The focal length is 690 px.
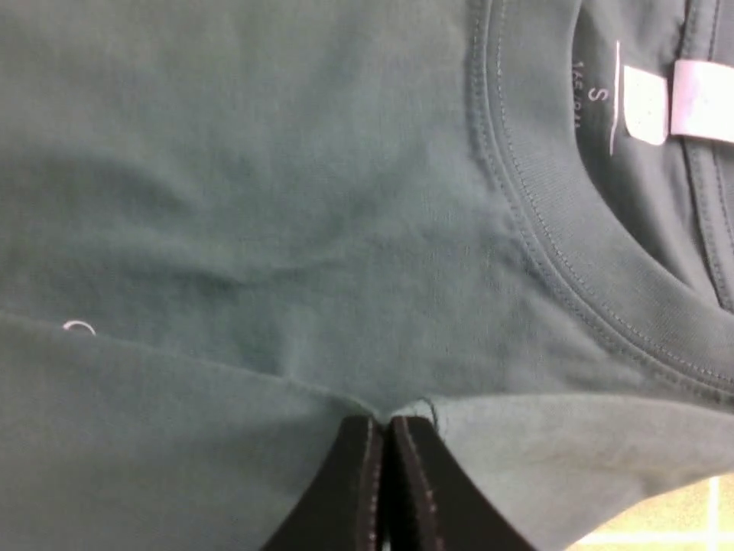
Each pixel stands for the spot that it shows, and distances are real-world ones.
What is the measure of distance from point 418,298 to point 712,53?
0.366 feet

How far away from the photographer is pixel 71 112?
0.180m

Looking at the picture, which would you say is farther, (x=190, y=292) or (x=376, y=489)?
(x=190, y=292)

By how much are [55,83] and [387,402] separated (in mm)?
121

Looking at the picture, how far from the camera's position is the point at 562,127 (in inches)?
7.76

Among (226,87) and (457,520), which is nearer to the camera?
(457,520)

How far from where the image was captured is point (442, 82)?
19.4 cm

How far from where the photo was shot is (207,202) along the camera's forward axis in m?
0.185

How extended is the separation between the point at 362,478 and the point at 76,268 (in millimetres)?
119

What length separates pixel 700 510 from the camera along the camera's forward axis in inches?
8.21

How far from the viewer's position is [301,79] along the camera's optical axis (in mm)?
189

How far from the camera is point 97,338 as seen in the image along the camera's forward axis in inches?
7.05

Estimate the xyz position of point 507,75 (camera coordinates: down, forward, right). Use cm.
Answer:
(-5.6, 19.5, 3.9)

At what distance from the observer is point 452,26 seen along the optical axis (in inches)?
7.65

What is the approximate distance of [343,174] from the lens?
0.190 m

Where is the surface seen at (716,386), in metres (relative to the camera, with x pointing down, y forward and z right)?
(0.033, 0.207, 0.104)

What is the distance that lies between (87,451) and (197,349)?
38 millimetres

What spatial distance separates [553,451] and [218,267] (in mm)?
104

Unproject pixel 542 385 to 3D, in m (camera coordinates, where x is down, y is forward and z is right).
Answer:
(0.031, 0.198, 0.050)

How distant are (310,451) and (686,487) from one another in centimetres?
11.3
